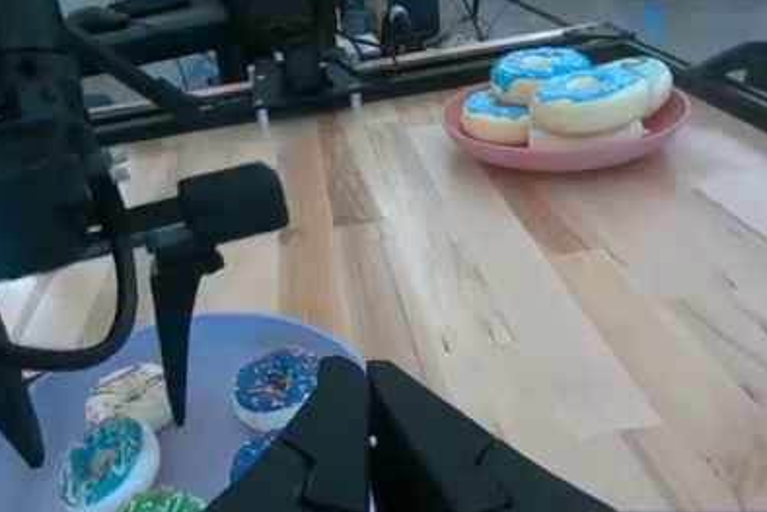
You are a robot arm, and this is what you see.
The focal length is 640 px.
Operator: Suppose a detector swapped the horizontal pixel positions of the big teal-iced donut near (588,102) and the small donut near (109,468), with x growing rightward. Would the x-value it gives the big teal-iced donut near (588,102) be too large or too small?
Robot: Too small
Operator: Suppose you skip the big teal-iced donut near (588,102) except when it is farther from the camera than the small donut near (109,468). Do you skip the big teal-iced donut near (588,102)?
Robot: No
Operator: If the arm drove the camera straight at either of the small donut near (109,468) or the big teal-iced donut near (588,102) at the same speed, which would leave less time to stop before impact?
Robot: The small donut
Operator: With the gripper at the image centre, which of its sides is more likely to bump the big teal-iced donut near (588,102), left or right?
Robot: Right
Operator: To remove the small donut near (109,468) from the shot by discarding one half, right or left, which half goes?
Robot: Left
